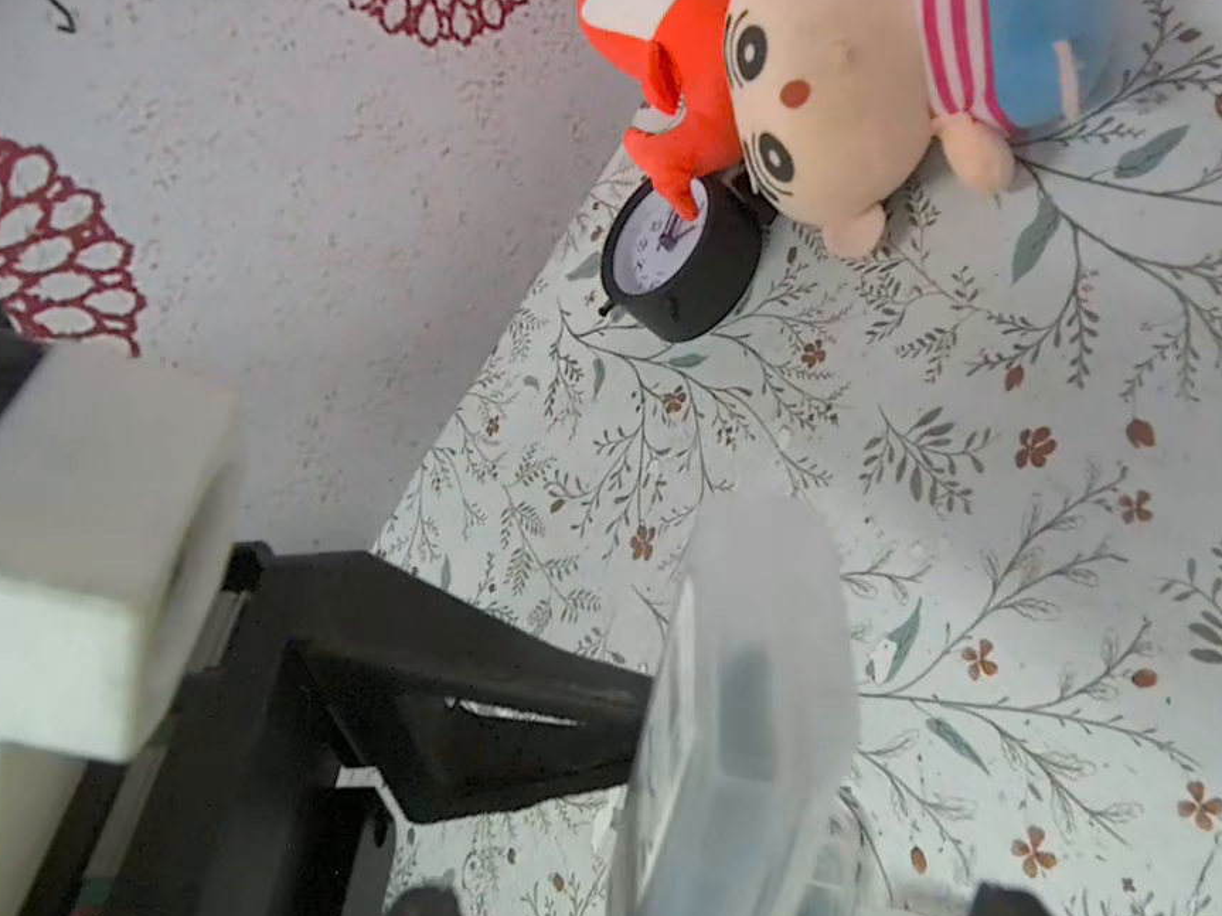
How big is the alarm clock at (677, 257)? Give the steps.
Actual span: about 8.5 cm
Endpoints: (635, 318), (731, 181)
Span in pixels = sqrt((731 - 635)^2 + (318 - 181)^2) = 167 px
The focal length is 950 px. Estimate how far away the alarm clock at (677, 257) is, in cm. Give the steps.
Distance = focal length * actual span / span in pixels = 950 * 8.5 / 167 = 48.4 cm
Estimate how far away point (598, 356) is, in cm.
58.4
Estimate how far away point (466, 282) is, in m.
0.724
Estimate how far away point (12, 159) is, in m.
0.543
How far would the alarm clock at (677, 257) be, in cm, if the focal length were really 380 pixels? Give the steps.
Distance = focal length * actual span / span in pixels = 380 * 8.5 / 167 = 19.3 cm
